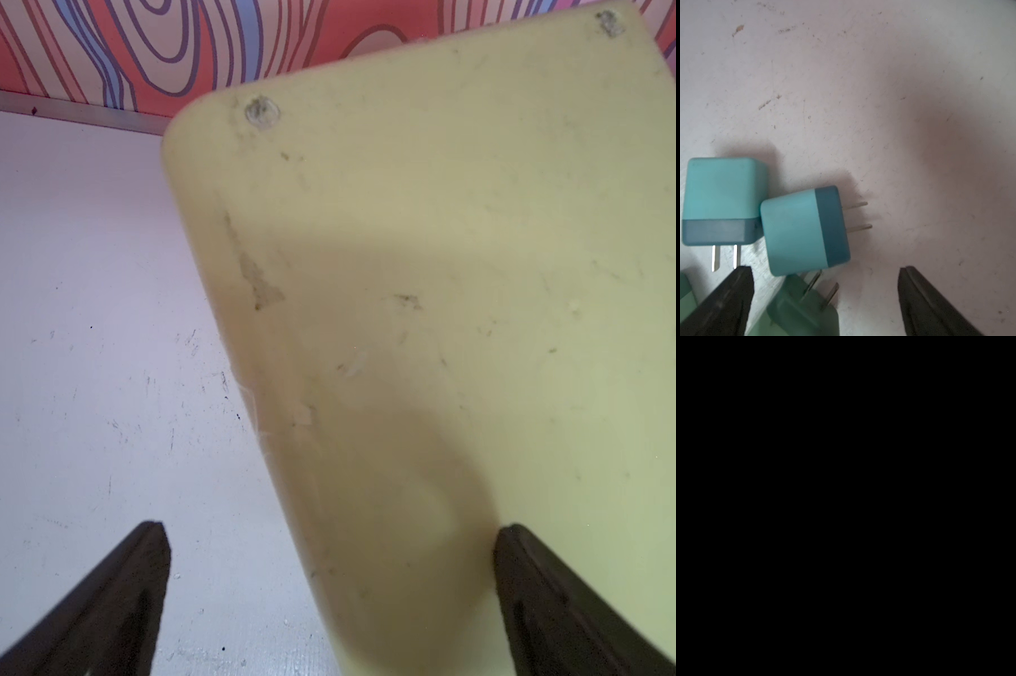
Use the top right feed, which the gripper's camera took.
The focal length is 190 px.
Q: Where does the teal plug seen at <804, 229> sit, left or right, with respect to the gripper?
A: left
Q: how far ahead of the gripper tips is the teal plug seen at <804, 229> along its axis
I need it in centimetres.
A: 1.5 cm
